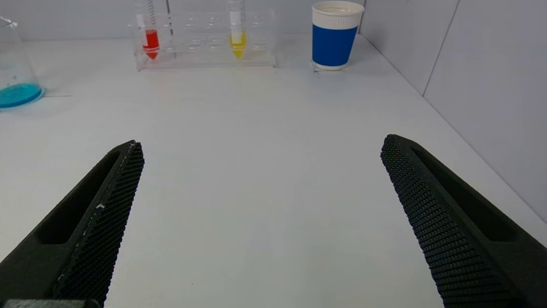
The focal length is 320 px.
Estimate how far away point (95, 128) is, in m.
0.397
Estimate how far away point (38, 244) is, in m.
0.076
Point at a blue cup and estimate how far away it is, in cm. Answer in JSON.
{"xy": [336, 14], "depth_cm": 45.4}
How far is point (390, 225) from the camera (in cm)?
26.4
